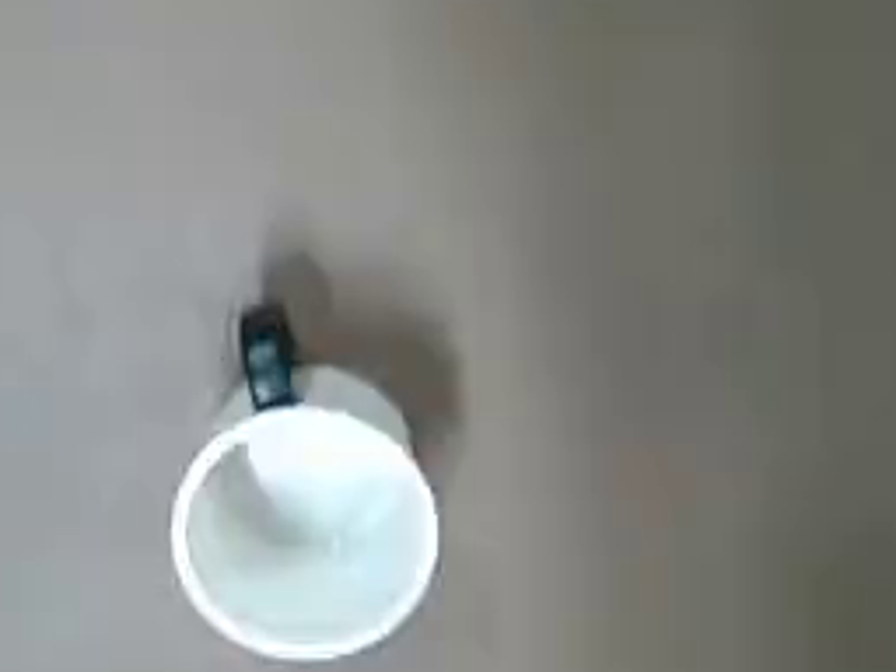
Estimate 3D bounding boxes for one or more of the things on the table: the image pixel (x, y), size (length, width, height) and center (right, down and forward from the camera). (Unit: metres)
- white mug: [306, 523], [0.119, 0.095, 0.074], [-0.052, 0.060, 0.528] m

